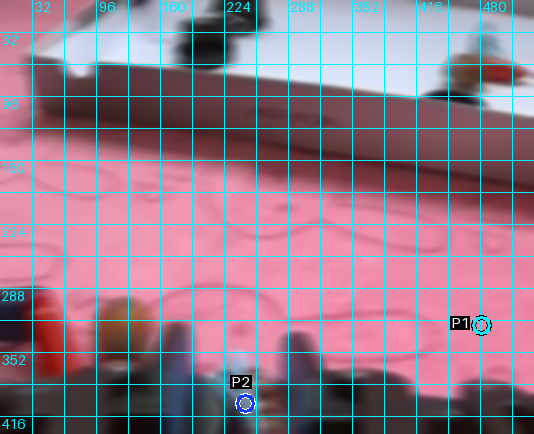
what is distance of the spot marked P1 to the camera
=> 19.3 cm.
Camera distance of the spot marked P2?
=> 15.7 cm.
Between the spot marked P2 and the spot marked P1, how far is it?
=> 8.8 cm.
